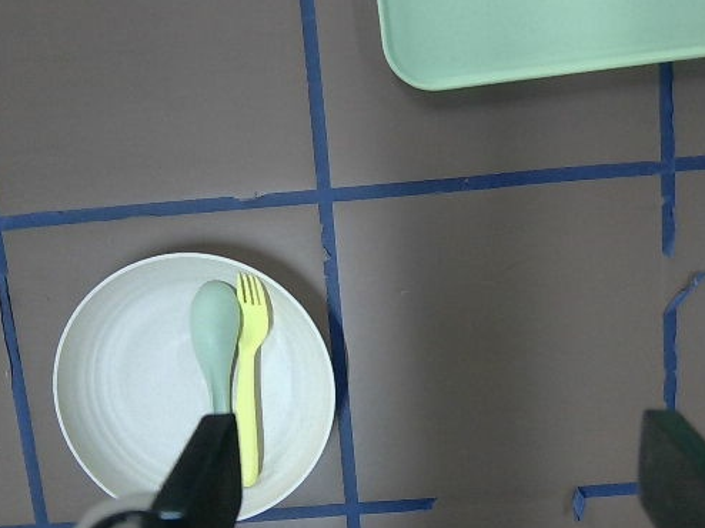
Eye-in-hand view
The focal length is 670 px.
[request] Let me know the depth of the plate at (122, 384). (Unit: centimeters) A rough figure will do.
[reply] 50 cm
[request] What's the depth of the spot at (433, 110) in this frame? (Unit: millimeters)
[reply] 456 mm
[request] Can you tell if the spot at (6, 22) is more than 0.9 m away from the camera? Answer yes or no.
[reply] no
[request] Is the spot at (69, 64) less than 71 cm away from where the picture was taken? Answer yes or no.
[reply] yes
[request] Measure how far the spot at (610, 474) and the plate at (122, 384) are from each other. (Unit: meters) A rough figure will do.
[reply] 0.37 m
